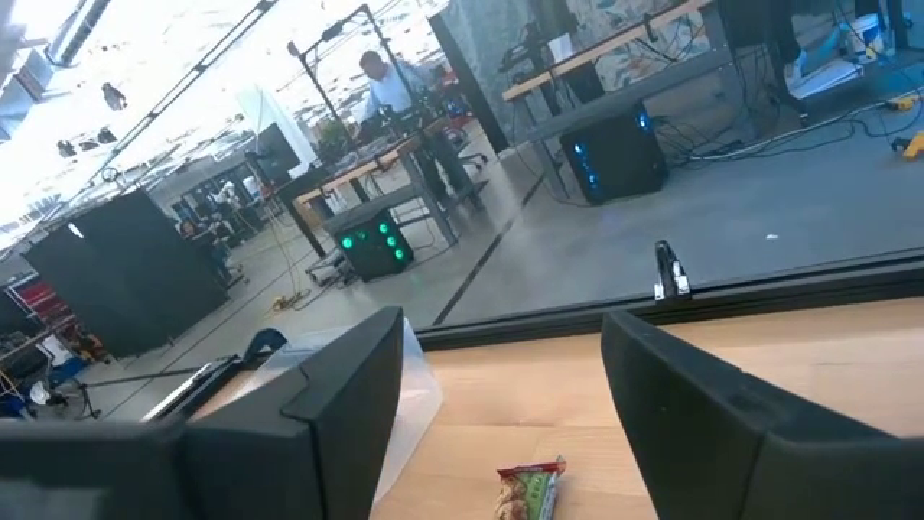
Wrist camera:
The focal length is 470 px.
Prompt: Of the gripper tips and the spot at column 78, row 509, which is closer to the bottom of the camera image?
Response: The spot at column 78, row 509 is closer to the bottom edge than the gripper tips.

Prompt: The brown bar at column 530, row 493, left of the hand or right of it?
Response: I'd say right.

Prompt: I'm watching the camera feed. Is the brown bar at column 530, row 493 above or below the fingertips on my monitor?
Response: In the image, the brown bar at column 530, row 493 is below the fingertips.

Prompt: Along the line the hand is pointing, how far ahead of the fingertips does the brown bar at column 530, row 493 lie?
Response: 11.4 cm more.

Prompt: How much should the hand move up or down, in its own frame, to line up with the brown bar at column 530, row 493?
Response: Move 17.4 cm down.

